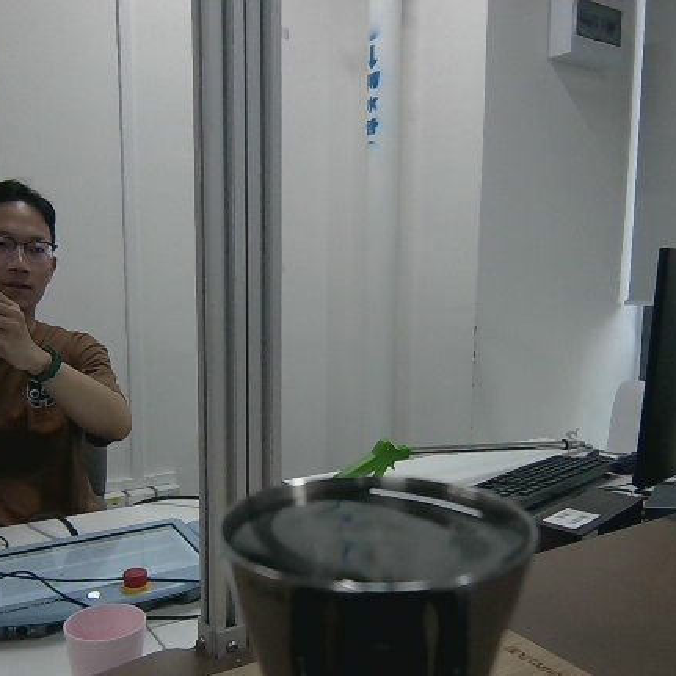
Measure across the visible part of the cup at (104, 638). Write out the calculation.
Actual size ≈ 6.9 cm
Edges: (68, 646), (144, 630)
Apparent size = √((144 − 68)² + (646 − 630)²) = 78 px
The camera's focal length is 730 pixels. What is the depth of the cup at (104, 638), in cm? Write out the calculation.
Distance = focal length × actual size / apparent size = 730 × 6.9 / 78 = 64.6 cm
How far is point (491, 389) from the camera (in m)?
2.506
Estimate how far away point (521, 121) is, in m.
2.444
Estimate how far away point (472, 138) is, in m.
2.387
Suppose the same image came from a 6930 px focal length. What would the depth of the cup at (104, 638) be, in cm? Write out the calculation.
Distance = focal length × actual size / apparent size = 6930 × 6.9 / 78 = 613.0 cm
